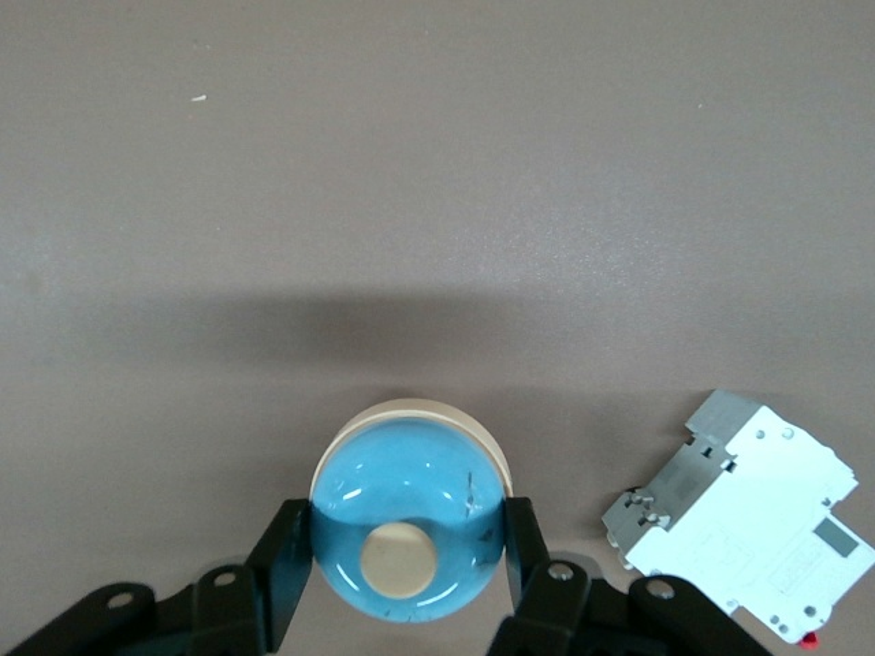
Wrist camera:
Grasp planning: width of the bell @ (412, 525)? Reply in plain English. About 5.3 cm.
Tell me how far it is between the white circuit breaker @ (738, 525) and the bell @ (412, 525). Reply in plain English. Straight line: 12.3 cm.
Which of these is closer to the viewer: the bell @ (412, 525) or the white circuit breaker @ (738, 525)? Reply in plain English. It looks like the bell is nearer.
